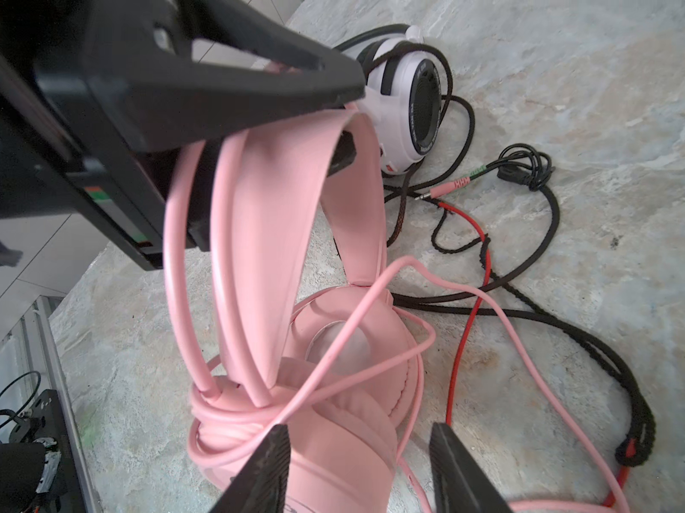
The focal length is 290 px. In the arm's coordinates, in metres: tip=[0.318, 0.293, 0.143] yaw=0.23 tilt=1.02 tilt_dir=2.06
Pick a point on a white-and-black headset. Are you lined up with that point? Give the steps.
White-and-black headset: pixel (402, 104)
Going straight down, the gripper lands at: (425, 442)
Offset right in the image ≈ 0.025 m, after correcting for the viewing angle (in raw pixels, the point is left of the landing spot)
Offset up in the image ≈ 0.211 m
Image right, in the arm's axes = (cos(yaw), sin(yaw)) = (cos(0.23), sin(0.23)) = (0.974, 0.228)
Image up, in the arm's axes = (-sin(yaw), cos(yaw)) = (-0.228, 0.974)
Move = offset right * image right + offset up * image up = 0.025 * (0.974, 0.228) + 0.211 * (-0.228, 0.974) = (-0.024, 0.211) m
Goal = tip + move = (0.318, 0.293) + (-0.024, 0.211) = (0.294, 0.504) m
Length of the move = sqrt((-0.024)^2 + 0.211^2) = 0.212 m
Lined up (within 0.02 m)? 0.212 >= 0.02, so no
